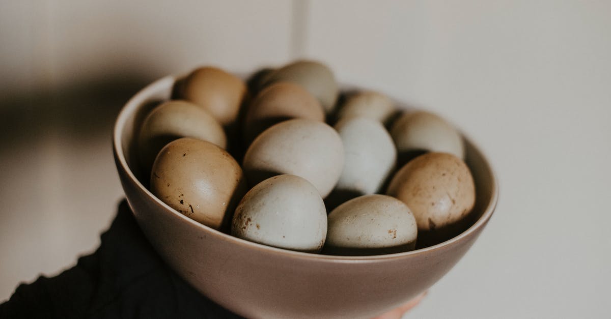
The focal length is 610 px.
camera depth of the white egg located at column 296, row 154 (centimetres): 29
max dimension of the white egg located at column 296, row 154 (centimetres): 5
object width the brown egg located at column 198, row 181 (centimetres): 3
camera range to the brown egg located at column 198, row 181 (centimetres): 27
